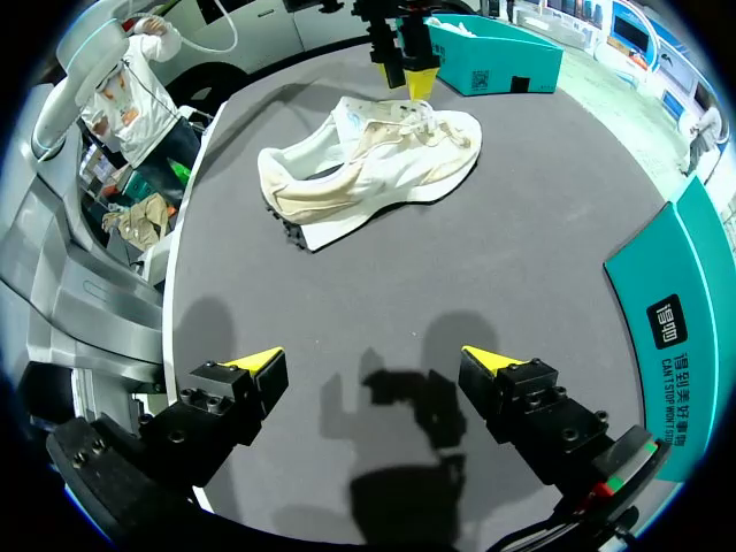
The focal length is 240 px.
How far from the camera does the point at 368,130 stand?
0.200 meters

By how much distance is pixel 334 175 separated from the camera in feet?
0.715

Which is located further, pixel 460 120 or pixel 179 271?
pixel 179 271

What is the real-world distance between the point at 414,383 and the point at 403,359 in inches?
1.03

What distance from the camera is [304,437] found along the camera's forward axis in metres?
0.197

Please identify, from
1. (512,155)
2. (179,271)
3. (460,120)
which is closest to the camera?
(460,120)

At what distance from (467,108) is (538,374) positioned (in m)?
0.458

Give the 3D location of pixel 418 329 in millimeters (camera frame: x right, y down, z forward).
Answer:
(43, 62, 228)

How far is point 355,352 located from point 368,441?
3.63 inches

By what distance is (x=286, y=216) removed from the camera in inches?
9.60

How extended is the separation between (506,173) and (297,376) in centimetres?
36.5

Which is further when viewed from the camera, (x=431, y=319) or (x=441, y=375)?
(x=431, y=319)

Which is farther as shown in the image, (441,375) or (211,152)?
(211,152)

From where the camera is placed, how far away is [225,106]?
25.21 inches

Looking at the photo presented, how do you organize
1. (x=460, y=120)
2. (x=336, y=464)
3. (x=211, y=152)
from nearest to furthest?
(x=336, y=464) → (x=460, y=120) → (x=211, y=152)

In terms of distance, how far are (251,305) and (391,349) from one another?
0.177 m

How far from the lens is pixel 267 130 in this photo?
446mm

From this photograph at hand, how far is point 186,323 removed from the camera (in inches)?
11.01

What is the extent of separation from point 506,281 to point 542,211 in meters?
0.119

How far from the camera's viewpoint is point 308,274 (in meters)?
0.274

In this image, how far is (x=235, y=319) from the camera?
267 millimetres

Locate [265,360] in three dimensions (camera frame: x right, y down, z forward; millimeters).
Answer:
(-45, 40, 89)

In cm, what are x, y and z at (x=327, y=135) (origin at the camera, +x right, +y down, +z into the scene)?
(-5.2, -14.7, 24.5)
